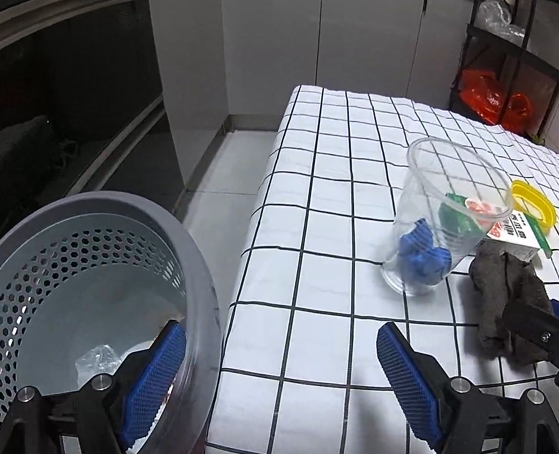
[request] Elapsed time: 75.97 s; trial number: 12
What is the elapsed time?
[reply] 75.97 s
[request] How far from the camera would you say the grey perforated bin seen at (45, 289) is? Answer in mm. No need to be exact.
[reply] 241
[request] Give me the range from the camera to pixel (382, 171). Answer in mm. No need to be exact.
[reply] 291
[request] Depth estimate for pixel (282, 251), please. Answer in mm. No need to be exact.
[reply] 215
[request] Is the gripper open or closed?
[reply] Open
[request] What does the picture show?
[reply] It shows a gripper's view of a table with a clear cup and other small items on it, next to a grey bin with holes in its side.
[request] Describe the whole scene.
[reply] A table covered with a white cloth with black grid lines holds a clear plastic cup with a crumpled blue item inside, along with a dark cloth, a yellow ring-shaped item and other small things. To the left is a grey bin with holes in its side and some clear plastic inside. Grey panels and a dark rack with red and clear plastic bags are in the background, and gripper fingers with blue pads show at the bottom.
